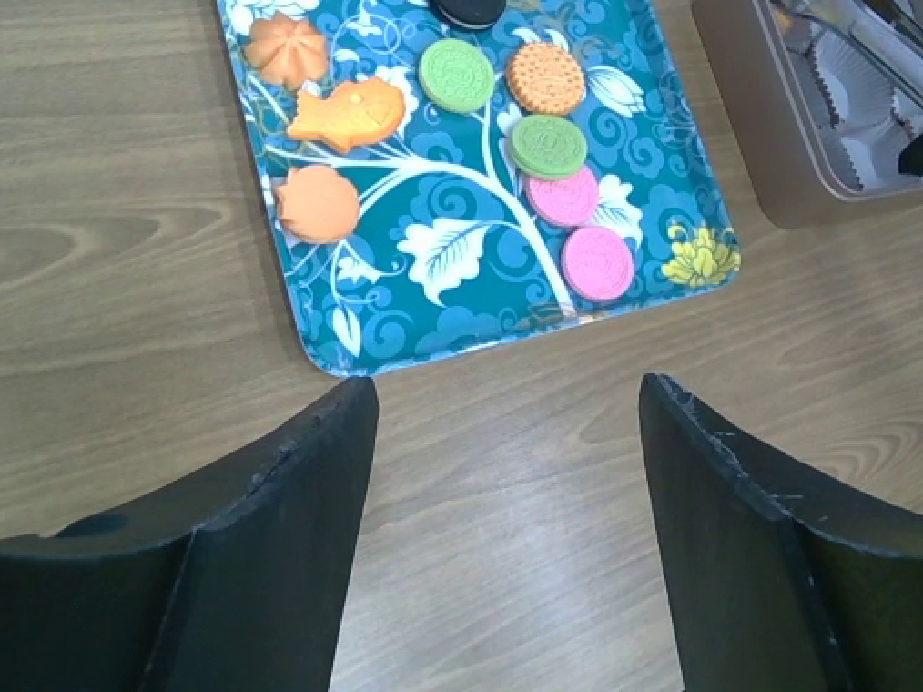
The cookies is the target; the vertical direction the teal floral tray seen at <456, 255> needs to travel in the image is up.
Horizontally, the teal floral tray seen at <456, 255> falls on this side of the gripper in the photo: left
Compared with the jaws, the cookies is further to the left in the image.
